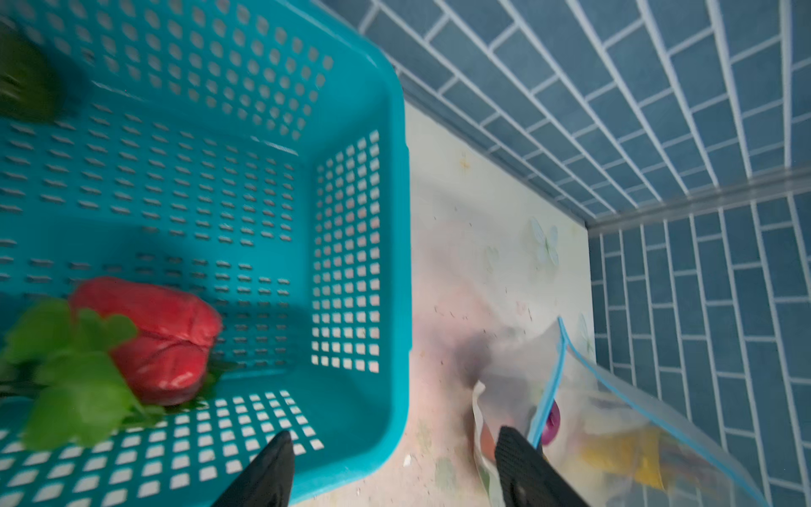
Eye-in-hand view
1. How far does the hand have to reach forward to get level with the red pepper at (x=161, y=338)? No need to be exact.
Looks like 0.06 m.
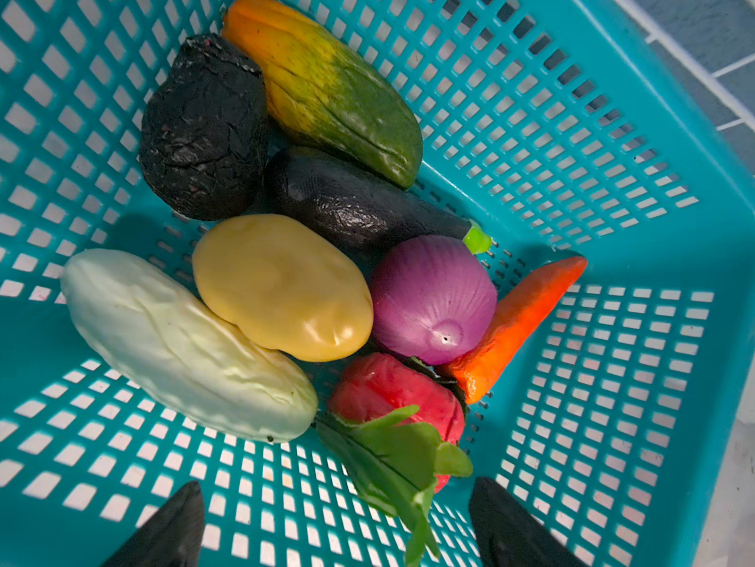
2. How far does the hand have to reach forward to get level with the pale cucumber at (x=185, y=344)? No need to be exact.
Looks like 0.06 m.
